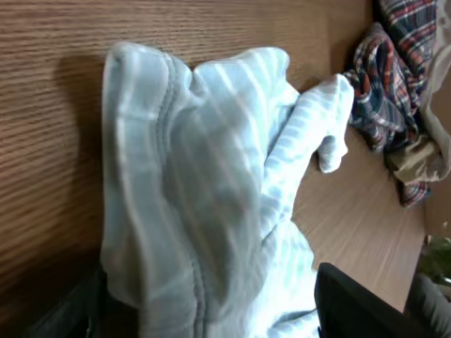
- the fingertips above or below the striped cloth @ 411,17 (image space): below
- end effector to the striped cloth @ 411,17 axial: 32.5 centimetres
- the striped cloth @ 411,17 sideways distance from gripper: 23.0 centimetres right
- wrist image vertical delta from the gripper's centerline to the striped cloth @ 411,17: 7.7 centimetres up
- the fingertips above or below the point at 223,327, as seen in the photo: above
